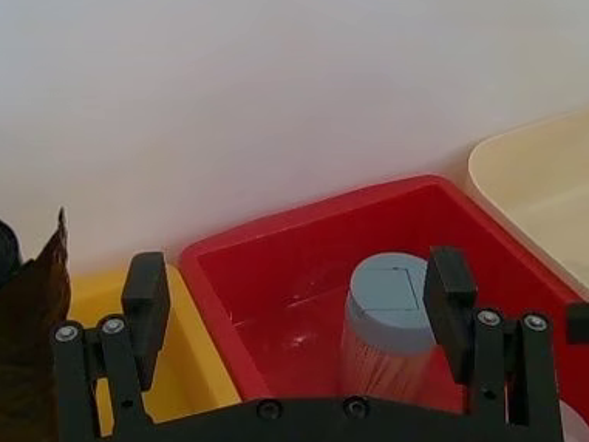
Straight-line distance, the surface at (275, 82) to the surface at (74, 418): 231 millimeters.
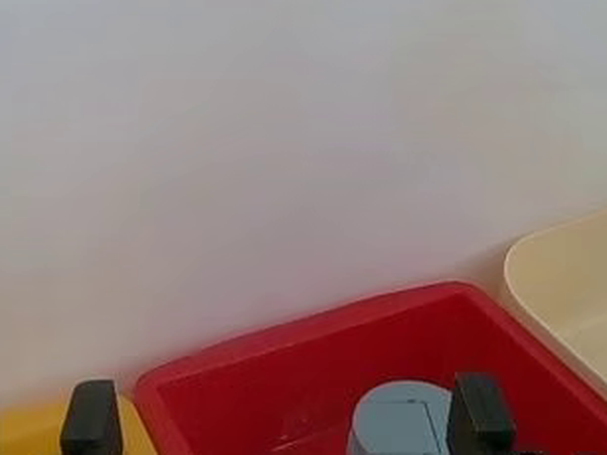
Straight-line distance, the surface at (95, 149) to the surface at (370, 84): 117 millimeters.
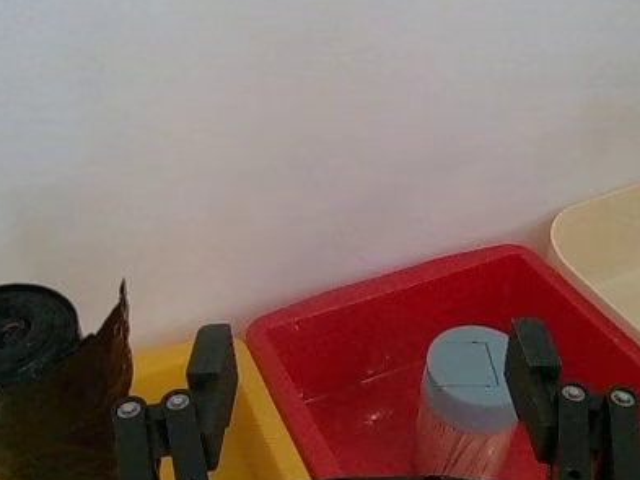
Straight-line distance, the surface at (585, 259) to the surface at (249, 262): 240 millimeters.
